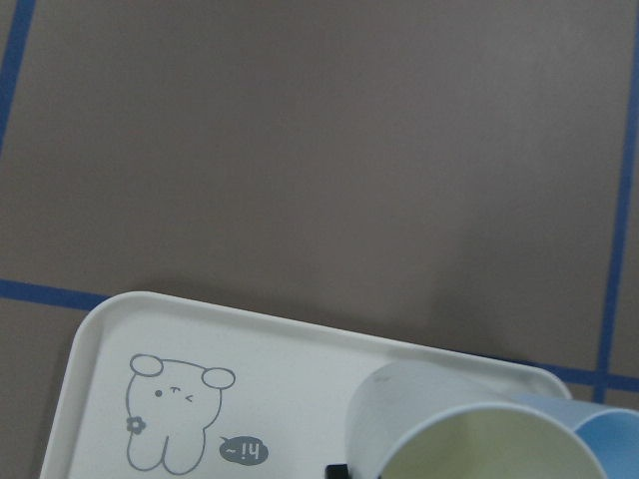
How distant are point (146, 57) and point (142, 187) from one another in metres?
0.09

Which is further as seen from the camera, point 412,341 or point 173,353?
point 412,341

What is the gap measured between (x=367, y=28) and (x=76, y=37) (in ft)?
0.70

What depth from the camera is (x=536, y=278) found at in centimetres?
38.3

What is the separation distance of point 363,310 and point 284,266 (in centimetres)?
6.9

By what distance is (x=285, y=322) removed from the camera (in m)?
0.33

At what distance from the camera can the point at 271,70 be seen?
1.146ft

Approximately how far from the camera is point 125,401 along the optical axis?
0.30 metres

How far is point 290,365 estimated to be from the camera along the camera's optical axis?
328mm

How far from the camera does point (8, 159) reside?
11.98 inches

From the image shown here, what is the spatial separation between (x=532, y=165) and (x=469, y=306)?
0.438 feet

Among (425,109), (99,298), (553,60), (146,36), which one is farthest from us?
(553,60)

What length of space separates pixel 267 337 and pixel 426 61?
0.833 ft

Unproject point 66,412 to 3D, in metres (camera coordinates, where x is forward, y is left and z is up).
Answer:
(0.293, 0.160, -0.108)

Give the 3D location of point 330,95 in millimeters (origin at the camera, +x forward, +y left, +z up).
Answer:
(358, -8, 113)

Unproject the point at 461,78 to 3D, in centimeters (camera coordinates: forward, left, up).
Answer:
(38.4, -11.7, 13.6)

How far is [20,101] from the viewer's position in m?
0.31

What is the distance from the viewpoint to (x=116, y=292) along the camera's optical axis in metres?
0.31

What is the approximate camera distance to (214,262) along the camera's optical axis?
0.33 m

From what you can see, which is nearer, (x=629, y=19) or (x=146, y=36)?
(x=146, y=36)

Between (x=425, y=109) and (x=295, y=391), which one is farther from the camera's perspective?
(x=425, y=109)

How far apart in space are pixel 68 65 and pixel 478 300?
1.138ft

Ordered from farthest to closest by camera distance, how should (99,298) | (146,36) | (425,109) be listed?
(425,109) > (146,36) > (99,298)
